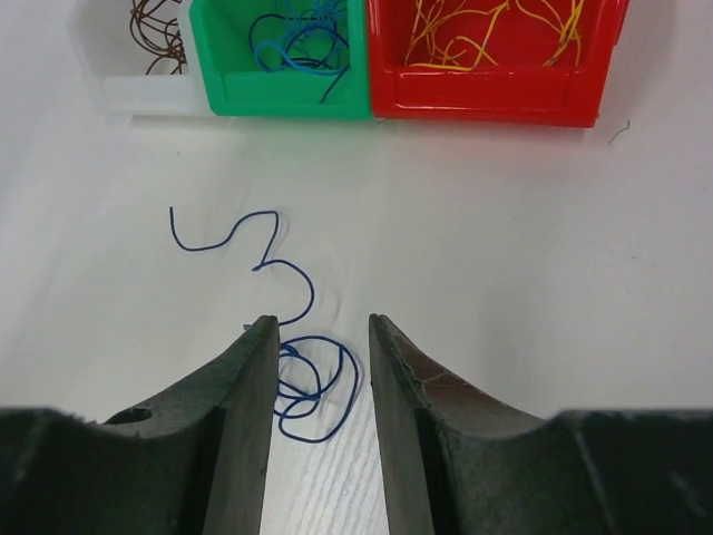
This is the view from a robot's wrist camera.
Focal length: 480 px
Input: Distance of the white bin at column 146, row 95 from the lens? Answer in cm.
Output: Looks like 35.2 centimeters.
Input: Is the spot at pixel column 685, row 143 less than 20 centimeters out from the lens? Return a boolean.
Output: false
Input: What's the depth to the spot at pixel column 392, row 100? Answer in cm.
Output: Depth: 27.8 centimeters.
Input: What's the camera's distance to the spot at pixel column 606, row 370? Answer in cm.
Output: Around 23.3 centimeters.
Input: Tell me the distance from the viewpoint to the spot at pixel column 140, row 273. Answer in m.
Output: The depth is 0.344 meters.
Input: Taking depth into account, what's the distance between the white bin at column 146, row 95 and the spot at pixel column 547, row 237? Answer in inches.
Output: Roughly 11.7 inches.
